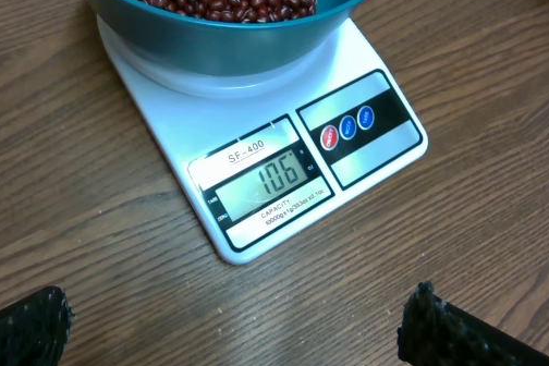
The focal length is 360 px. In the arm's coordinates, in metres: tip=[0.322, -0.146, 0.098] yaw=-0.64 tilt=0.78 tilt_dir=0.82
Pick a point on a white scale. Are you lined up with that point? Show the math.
White scale: pixel (282, 138)
Going straight down, the gripper lands at: (218, 303)
Gap right in the picture ≈ 0.034 m
Gap up in the picture ≈ 0.092 m
Picture right, in the arm's axes = (cos(yaw), sin(yaw)) = (cos(-0.64), sin(-0.64)) = (0.802, -0.597)
Picture up, in the arm's axes = (-sin(yaw), cos(yaw)) = (0.597, 0.802)
Move = gap right × picture right + gap up × picture up = 0.034 × (0.802, -0.597) + 0.092 × (0.597, 0.802) = (0.082, 0.053) m
New position = tip + move = (0.322, -0.146) + (0.082, 0.053) = (0.404, -0.093) m
Distance to move = √(0.082² + 0.053²) = 0.098 m
Lined up (within 0.02 m)? 0.098 ≥ 0.02, so no
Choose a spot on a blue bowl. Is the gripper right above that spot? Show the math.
Blue bowl: pixel (208, 47)
Going straight down, the gripper lands at: (218, 303)
Gap right in the picture ≈ -0.011 m
Gap up in the picture ≈ 0.099 m
Picture right, in the arm's axes = (cos(yaw), sin(yaw)) = (cos(-0.64), sin(-0.64)) = (0.802, -0.597)
Picture up, in the arm's axes = (-sin(yaw), cos(yaw)) = (0.597, 0.802)
Move = gap right × picture right + gap up × picture up = -0.011 × (0.802, -0.597) + 0.099 × (0.597, 0.802) = (0.050, 0.086) m
New position = tip + move = (0.322, -0.146) + (0.050, 0.086) = (0.372, -0.060) m
Distance to move = √(0.050² + 0.086²) = 0.099 m
Lined up (within 0.02 m)? 0.099 ≥ 0.02, so no
